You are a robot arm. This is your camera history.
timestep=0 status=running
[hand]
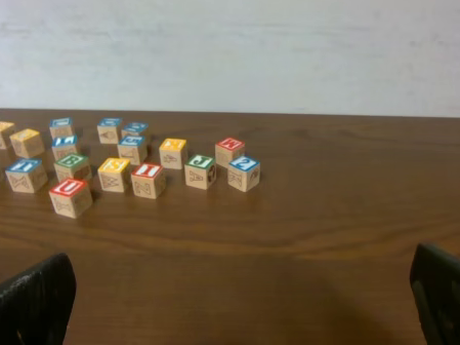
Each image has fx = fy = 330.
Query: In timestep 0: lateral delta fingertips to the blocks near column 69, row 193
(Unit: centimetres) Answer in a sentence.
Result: My estimate is 17.9 cm to the left.
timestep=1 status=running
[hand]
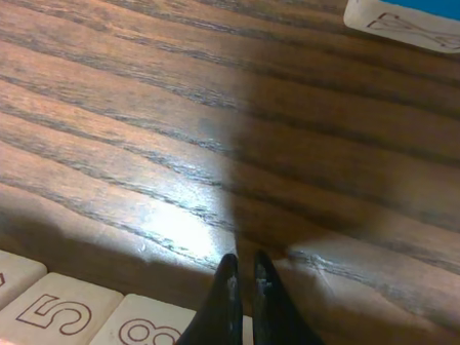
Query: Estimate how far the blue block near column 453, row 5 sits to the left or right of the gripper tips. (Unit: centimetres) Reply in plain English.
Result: 3.7 cm to the right to line up with the blue block near column 453, row 5.
